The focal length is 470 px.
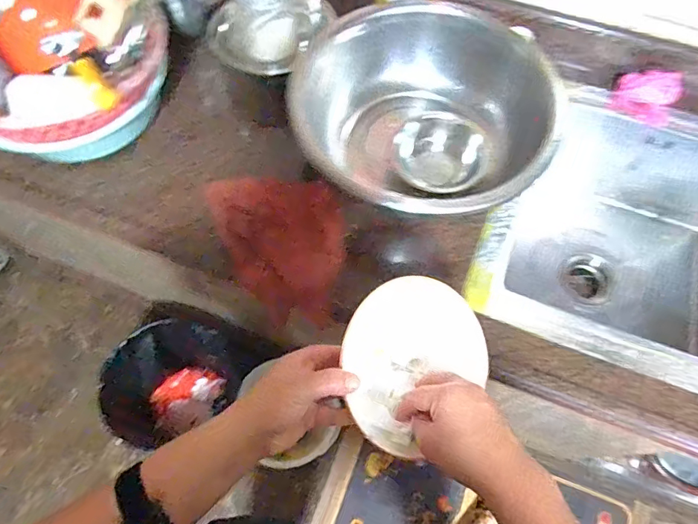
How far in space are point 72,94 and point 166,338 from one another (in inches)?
26.97

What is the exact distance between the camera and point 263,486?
1.252m

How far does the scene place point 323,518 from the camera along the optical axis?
49.53 inches

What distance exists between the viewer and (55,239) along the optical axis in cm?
147.6

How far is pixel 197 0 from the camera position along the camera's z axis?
0.849m

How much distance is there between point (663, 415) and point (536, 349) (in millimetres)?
183

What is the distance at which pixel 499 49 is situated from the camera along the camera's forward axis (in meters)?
0.701

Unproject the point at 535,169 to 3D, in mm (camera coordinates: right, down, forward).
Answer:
(253, -126, 631)

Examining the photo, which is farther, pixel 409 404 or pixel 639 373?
pixel 639 373

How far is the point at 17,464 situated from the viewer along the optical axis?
1.314 m

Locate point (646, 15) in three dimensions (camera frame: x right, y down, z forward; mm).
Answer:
(511, -423, 800)

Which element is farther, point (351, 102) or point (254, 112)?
point (254, 112)

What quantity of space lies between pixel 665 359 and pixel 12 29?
1.024m

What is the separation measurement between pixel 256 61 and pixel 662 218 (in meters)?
0.887

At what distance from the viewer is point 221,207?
0.743 metres

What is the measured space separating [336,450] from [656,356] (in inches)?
35.72

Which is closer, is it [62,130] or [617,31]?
[62,130]

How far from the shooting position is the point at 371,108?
78.6 cm

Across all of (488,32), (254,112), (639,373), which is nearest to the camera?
(639,373)

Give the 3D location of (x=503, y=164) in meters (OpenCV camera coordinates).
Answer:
(0.251, -0.158, 0.756)

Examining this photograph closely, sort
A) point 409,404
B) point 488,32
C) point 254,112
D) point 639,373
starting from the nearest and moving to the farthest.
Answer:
1. point 409,404
2. point 639,373
3. point 488,32
4. point 254,112

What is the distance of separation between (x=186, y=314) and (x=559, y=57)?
1052 millimetres

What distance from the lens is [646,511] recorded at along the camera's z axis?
1.247m
